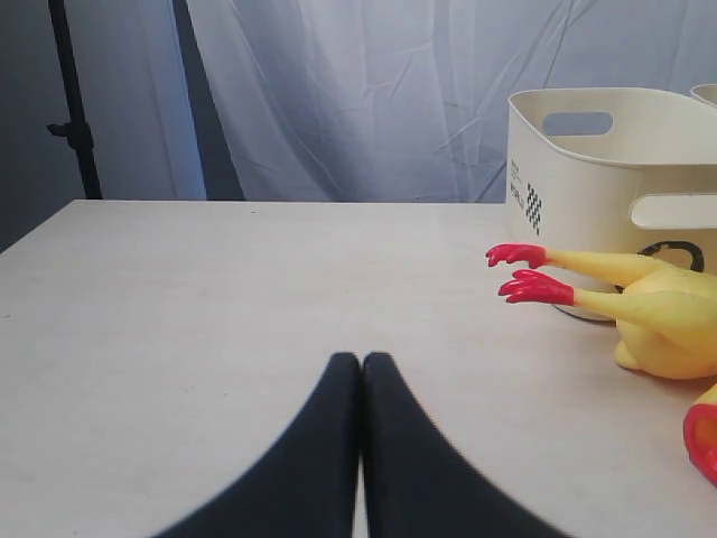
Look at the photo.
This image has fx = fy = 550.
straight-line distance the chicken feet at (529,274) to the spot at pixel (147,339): 31 centimeters
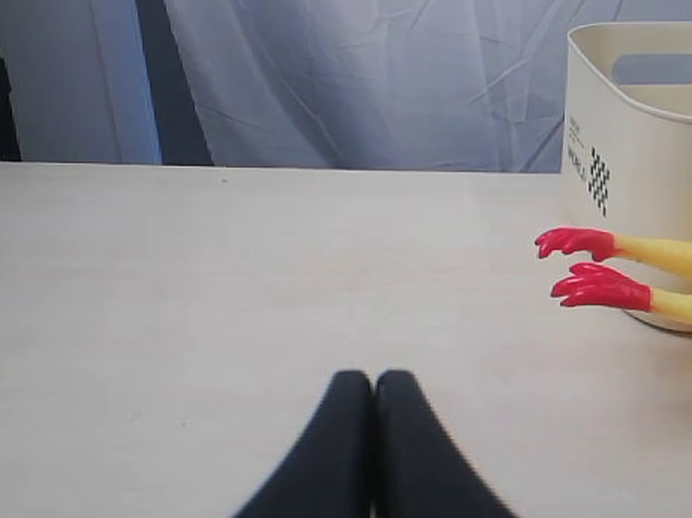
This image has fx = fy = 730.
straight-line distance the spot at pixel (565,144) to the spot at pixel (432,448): 52 centimeters
